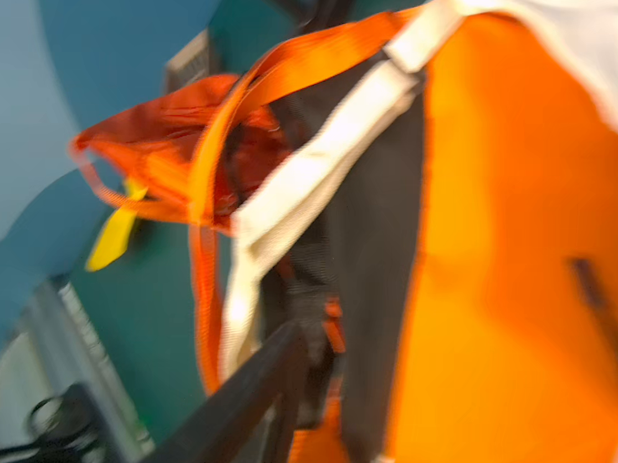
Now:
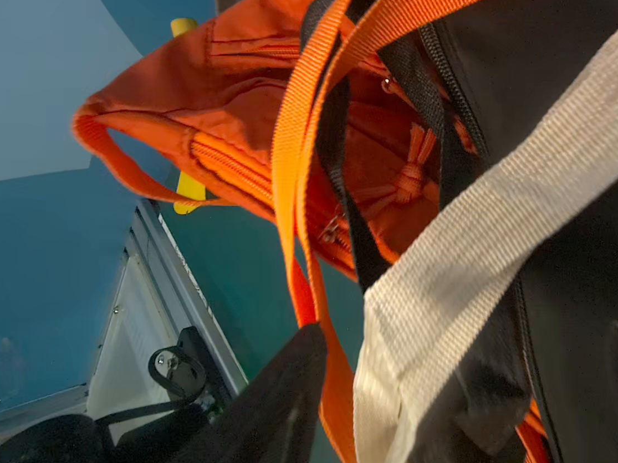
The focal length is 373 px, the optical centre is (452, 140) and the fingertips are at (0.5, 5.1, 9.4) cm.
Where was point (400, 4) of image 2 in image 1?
[275, 82]
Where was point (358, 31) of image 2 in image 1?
[251, 93]
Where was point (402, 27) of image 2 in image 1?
[277, 94]
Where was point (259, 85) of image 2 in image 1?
[191, 133]
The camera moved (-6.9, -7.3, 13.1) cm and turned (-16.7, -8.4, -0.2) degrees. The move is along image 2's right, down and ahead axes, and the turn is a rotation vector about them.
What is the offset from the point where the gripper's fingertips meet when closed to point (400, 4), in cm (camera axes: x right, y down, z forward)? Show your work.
Same point in image 1: (275, 82)
Lens distortion: small
Corrected for the turn = (275, 82) rotated by (16.7, 8.4, 0.2) degrees = (326, -32)
Parallax in x = 326 - 400 = -74 px
Pixels from centre = 326 - 452 = -126 px
Depth = (focal length * move right - pixels from centre * move ahead) / parallax = (373 * (-6.9) - (-126) * 13.1) / (-74) = (-2573.7 - (-1650.6)) / (-74) = -923.1 / (-74) = 12.5 cm
Right of the camera ≈ -1.7 cm
Down from the camera ≈ -4.2 cm
From the fingertips = (right, down, depth) - fingertips = (-1.7, -4.2, 12.5) - (0.5, 5.1, 9.4) = (-2.2, -9.3, 3.1) cm
Between the fingers? no
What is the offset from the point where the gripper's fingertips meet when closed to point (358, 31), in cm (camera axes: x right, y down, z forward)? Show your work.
Same point in image 1: (251, 93)
Lens distortion: small
Corrected for the turn = (251, 93) rotated by (16.7, 8.4, 0.2) degrees = (305, -18)
Parallax in x = 305 - 358 = -53 px
Pixels from centre = 305 - 452 = -147 px
Depth = (focal length * move right - pixels from centre * move ahead) / parallax = (373 * (-6.9) - (-147) * 13.1) / (-53) = (-2573.7 - (-1925.7)) / (-53) = -648 / (-53) = 12.2 cm
Right of the camera ≈ -3.0 cm
Down from the camera ≈ -3.3 cm
From the fingertips = (right, down, depth) - fingertips = (-3.0, -3.3, 12.2) - (0.5, 5.1, 9.4) = (-3.5, -8.4, 2.8) cm
Between the fingers? no
